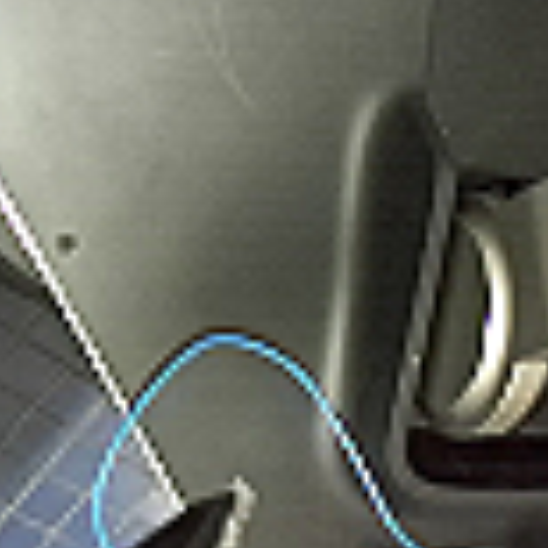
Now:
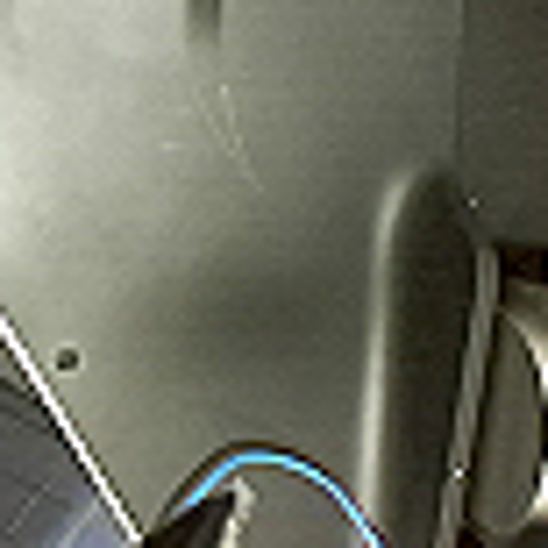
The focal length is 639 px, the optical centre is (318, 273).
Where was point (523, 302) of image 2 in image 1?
[479, 209]
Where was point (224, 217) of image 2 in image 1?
[211, 122]
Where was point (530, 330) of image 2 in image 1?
[482, 236]
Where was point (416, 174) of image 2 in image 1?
[388, 90]
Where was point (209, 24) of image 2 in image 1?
out of view
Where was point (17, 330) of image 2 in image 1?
[24, 216]
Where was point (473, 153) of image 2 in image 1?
[444, 83]
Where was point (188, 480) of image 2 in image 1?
[172, 355]
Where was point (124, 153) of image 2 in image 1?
[123, 58]
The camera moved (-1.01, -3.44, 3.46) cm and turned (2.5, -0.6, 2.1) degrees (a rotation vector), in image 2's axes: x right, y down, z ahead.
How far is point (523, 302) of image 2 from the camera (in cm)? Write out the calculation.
In image 1: (479, 209)
Lens distortion: small
Corrected for the turn = (479, 209) rotated by (-2.5, 0.6, -2.1) degrees = (484, 231)
Parallax in y = 231 - 302 = -71 px
Pixels from centre = 231 - 273 = -42 px
Depth = (focal length * move down - pixels from centre * move ahead) / parallax = (639 * (-3.44) - (-42) * 3.46) / (-71) = (-2198.16 - (-145.32)) / (-71) = -2052.84 / (-71) = 28.9 cm
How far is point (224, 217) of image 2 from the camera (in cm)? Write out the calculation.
In image 1: (211, 122)
Lens distortion: small
Corrected for the turn = (211, 122) rotated by (-2.5, 0.6, -2.1) degrees = (214, 155)
Parallax in y = 155 - 217 = -62 px
Pixels from centre = 155 - 273 = -118 px
Depth = (focal length * move down - pixels from centre * move ahead) / parallax = (639 * (-3.44) - (-118) * 3.46) / (-62) = (-2198.16 - (-408.28)) / (-62) = -1789.88 / (-62) = 28.9 cm
